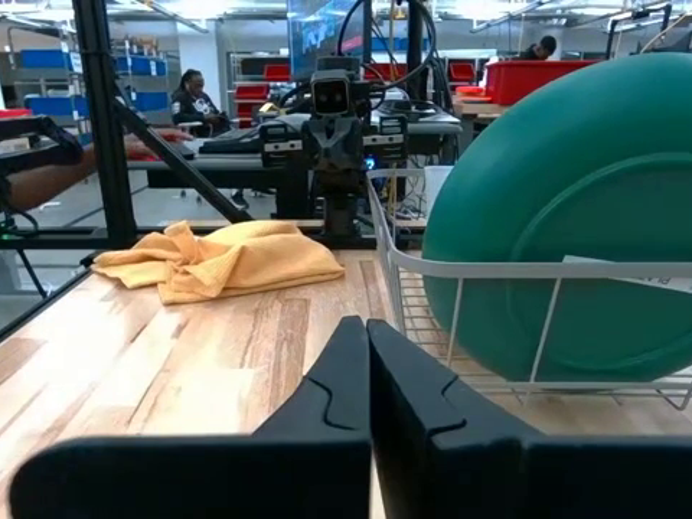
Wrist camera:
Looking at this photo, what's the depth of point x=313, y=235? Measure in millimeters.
799 mm.
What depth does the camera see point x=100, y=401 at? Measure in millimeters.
385 mm.
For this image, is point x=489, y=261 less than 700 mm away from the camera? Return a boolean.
True
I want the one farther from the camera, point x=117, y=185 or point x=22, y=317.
Point x=117, y=185.
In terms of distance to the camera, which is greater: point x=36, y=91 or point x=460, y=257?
Point x=36, y=91.
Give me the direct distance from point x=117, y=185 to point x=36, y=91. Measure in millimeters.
3933 mm.
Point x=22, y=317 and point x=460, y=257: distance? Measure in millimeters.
511 mm.
